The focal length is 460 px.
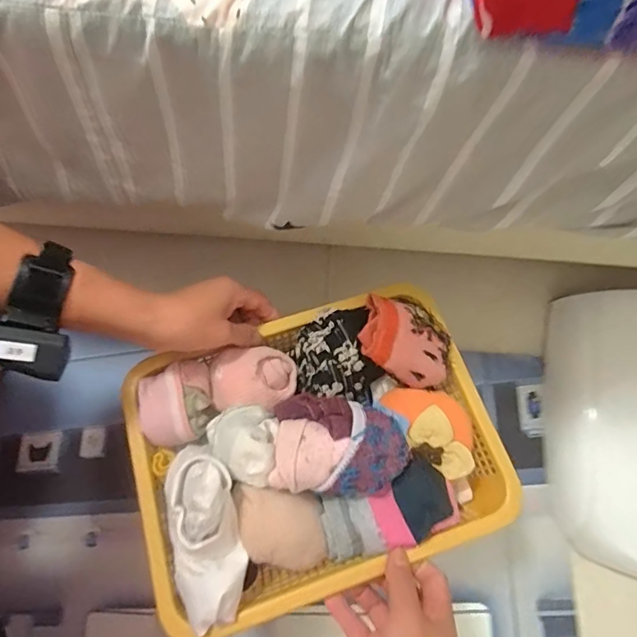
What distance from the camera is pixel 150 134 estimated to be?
320 mm

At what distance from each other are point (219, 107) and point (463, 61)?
0.148 metres

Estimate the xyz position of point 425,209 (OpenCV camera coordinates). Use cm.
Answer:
(8.7, -9.1, 37.9)

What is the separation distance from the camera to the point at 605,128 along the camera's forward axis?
0.283 m

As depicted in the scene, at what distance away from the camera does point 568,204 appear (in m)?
0.361

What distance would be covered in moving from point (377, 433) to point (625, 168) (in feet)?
0.856

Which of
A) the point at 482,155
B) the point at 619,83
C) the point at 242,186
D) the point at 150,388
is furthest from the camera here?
the point at 150,388

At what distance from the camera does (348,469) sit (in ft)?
1.235

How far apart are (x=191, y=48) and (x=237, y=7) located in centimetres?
3.4

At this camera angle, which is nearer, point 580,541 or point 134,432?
point 134,432

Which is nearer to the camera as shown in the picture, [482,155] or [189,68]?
[189,68]

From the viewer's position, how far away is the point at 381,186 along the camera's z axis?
0.341 meters

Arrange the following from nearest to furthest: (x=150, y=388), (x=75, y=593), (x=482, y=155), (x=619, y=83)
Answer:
(x=619, y=83) < (x=482, y=155) < (x=150, y=388) < (x=75, y=593)

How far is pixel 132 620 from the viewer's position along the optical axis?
543mm

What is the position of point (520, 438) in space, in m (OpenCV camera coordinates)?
(0.252, 0.148, 0.609)

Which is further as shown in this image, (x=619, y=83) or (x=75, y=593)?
(x=75, y=593)

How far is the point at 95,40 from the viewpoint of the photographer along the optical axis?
0.246 metres

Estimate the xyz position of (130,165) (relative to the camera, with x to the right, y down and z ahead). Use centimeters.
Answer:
(-15.1, -12.3, 35.5)

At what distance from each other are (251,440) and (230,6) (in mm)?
305

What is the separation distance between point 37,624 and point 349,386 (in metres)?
0.457

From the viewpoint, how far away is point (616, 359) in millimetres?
600

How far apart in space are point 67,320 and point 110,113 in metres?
0.155

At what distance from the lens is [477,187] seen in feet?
1.129
